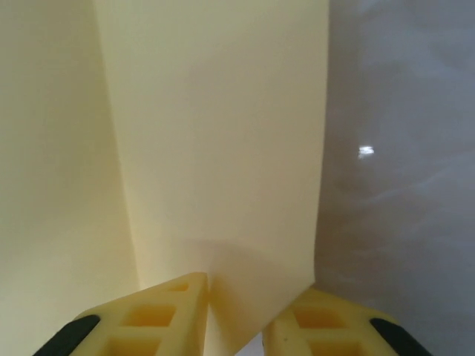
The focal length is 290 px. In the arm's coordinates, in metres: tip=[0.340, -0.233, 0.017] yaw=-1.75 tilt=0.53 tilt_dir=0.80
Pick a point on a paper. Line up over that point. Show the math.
Paper: at (223, 148)
Going straight down, the gripper lands at: (235, 287)
Offset right in the picture ~ -0.004 m
Offset up in the picture ~ 0.044 m
Picture right, in the arm's axes = (cos(yaw), sin(yaw)) = (cos(-1.75), sin(-1.75)) = (-0.178, -0.984)
Picture up, in the arm's axes = (-sin(yaw), cos(yaw)) = (0.984, -0.178)
Move = offset right * picture right + offset up * picture up = -0.004 * (-0.178, -0.984) + 0.044 * (0.984, -0.178) = (0.044, -0.004) m
Target = tip + move = (0.340, -0.233) + (0.044, -0.004) = (0.384, -0.237) m
Distance to move = sqrt(0.044**2 + (-0.004)**2) = 0.044 m
Already lined up (within 0.02 m)? 0.044 >= 0.02, so no
